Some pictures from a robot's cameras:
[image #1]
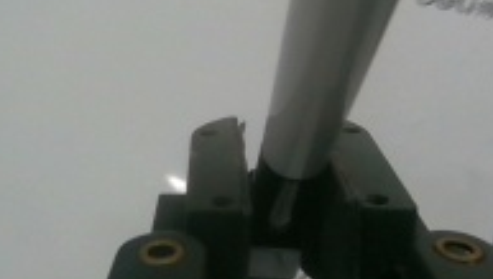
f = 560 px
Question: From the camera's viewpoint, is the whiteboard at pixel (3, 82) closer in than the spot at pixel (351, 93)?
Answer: no

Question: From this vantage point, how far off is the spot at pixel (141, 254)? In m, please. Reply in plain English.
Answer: Looks like 0.071 metres.

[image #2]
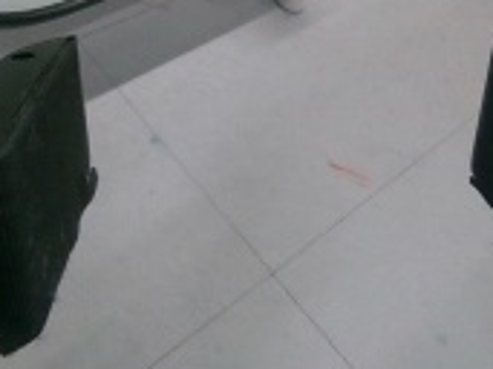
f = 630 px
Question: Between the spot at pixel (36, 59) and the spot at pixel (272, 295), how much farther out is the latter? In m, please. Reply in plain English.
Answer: My estimate is 0.061 metres.

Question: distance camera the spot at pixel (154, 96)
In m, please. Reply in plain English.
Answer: About 0.182 metres.

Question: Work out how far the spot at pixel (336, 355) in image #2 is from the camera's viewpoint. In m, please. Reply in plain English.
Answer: It's 0.156 metres away.

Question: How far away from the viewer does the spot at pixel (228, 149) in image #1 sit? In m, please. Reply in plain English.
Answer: Maybe 0.094 metres.

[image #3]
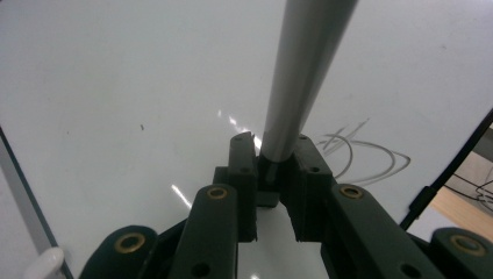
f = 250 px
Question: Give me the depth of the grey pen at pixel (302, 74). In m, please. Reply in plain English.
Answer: Somewhere near 0.056 metres.

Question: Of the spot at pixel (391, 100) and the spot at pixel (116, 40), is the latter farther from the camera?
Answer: yes

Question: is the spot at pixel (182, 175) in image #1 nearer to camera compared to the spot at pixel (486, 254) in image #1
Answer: no

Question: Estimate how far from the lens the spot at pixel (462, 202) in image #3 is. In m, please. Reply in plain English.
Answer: Looks like 0.339 metres.

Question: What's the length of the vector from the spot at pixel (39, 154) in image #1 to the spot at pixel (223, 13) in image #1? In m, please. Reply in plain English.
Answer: Roughly 0.088 metres.

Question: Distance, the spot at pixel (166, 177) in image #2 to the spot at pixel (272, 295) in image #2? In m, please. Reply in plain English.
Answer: Best guess: 0.042 metres.

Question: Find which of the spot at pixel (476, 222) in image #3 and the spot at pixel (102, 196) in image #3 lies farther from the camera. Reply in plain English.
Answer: It would be the spot at pixel (476, 222) in image #3.

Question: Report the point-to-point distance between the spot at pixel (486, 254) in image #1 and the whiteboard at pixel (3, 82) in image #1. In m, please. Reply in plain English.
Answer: Straight line: 0.211 metres.

